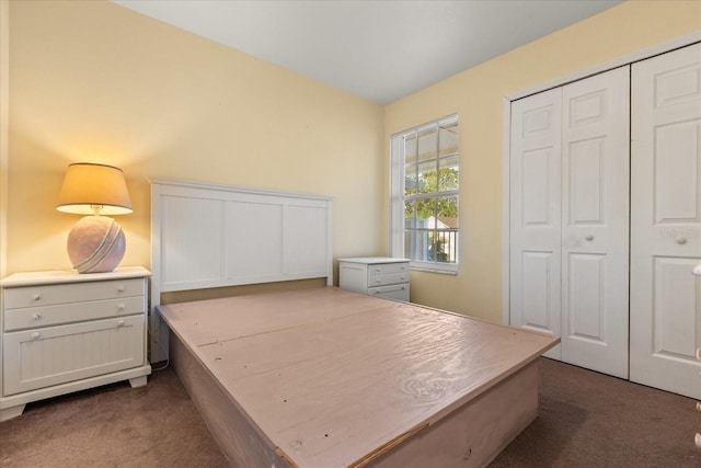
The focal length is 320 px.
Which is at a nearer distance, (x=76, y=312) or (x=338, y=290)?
(x=76, y=312)

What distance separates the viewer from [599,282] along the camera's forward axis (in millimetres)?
2123

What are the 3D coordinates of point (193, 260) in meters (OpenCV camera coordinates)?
(-1.17, 0.20, 2.35)

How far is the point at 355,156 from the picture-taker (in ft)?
11.4

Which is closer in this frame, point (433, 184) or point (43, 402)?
point (43, 402)

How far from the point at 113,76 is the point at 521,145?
119 inches

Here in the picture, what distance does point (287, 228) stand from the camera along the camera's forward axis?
2838mm

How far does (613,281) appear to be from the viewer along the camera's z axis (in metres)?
2.06

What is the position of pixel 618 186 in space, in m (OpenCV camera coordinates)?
(1.73, -0.30, 2.04)

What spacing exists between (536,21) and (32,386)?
372cm

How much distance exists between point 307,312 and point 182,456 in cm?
95

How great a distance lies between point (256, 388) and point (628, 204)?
7.81 ft

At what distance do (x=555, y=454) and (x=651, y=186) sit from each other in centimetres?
166

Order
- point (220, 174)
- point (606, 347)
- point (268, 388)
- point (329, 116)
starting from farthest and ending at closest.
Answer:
point (329, 116)
point (220, 174)
point (606, 347)
point (268, 388)

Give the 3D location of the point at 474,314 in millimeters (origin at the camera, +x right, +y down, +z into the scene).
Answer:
(1107, 712, 2814)

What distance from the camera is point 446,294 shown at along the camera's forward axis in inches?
120

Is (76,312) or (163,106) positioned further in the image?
(163,106)

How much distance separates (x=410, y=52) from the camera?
2631 mm

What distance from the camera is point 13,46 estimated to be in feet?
6.05

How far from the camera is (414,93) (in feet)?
11.0

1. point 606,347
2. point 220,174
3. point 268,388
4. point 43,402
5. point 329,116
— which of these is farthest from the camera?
point 329,116

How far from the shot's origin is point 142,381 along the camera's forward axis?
1.87m

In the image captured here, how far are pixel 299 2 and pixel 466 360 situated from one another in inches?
91.8
